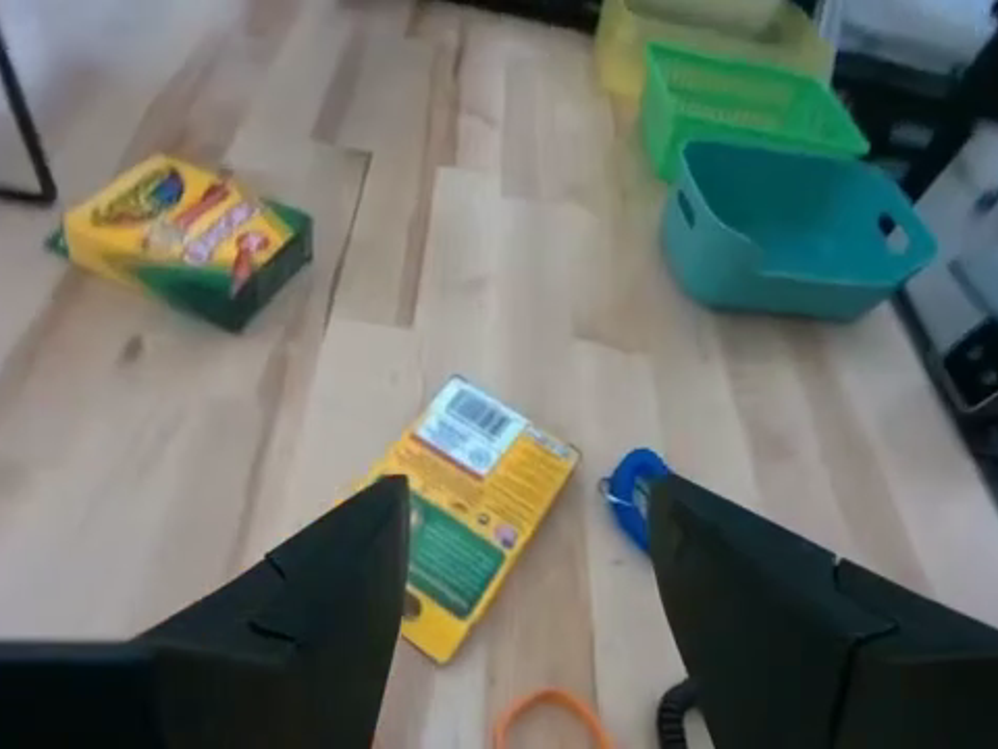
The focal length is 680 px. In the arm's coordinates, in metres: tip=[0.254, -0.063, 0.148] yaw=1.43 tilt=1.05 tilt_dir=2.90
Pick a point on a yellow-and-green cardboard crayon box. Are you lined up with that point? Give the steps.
Yellow-and-green cardboard crayon box: at (179, 236)
Where the gripper would land if lowered straight down: (418, 730)
Error right in the picture ≈ -0.133 m
Error up in the picture ≈ 0.209 m
Picture right, in the arm's axes = (cos(yaw), sin(yaw)) = (cos(1.43), sin(1.43)) = (0.140, 0.990)
Picture up, in the arm's axes = (-sin(yaw), cos(yaw)) = (-0.990, 0.140)
Move = error right · picture right + error up · picture up = -0.133 · (0.140, 0.990) + 0.209 · (-0.990, 0.140) = (-0.226, -0.102) m
Target = tip + move = (0.254, -0.063) + (-0.226, -0.102) = (0.028, -0.165) m
Distance to move = √((-0.226)² + (-0.102)²) = 0.248 m
Lined up (within 0.02 m)? 0.248 ≥ 0.02, so no
